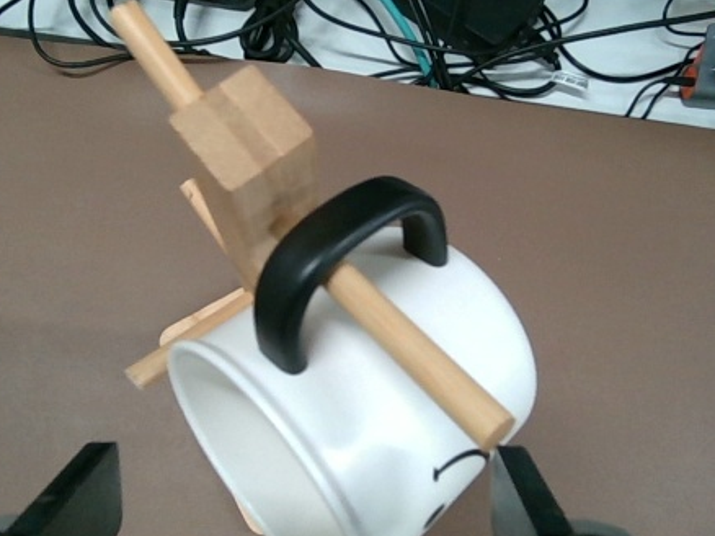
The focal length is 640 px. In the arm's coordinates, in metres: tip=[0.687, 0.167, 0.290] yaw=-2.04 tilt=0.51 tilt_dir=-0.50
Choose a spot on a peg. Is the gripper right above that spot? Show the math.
Peg: at (410, 353)
Spot straight below the gripper: (306, 479)
Offset right in the image ≈ 0.024 m
Offset up in the image ≈ 0.022 m
Image right, in the arm's axes = (cos(yaw), sin(yaw)) = (cos(-2.04), sin(-2.04)) = (-0.452, -0.892)
Image up, in the arm's axes = (-sin(yaw), cos(yaw)) = (0.892, -0.452)
Move = offset right × image right + offset up × image up = 0.024 × (-0.452, -0.892) + 0.022 × (0.892, -0.452) = (0.009, -0.031) m
New position = tip + move = (0.687, 0.167) + (0.009, -0.031) = (0.696, 0.136) m
Length of the move = √(0.009² + (-0.031)²) = 0.032 m
Lined up (within 0.02 m)? 0.032 ≥ 0.02, so no
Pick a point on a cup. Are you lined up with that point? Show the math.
Cup: at (374, 414)
Spot straight below the gripper: (306, 479)
Offset right in the image ≈ 0.017 m
Offset up in the image ≈ 0.015 m
Image right, in the arm's axes = (cos(yaw), sin(yaw)) = (cos(-2.04), sin(-2.04)) = (-0.452, -0.892)
Image up, in the arm's axes = (-sin(yaw), cos(yaw)) = (0.892, -0.452)
Move = offset right × image right + offset up × image up = 0.017 × (-0.452, -0.892) + 0.015 × (0.892, -0.452) = (0.006, -0.022) m
New position = tip + move = (0.687, 0.167) + (0.006, -0.022) = (0.693, 0.145) m
Length of the move = √(0.006² + (-0.022)²) = 0.023 m
Lined up (within 0.02 m)? 0.023 ≥ 0.02, so no
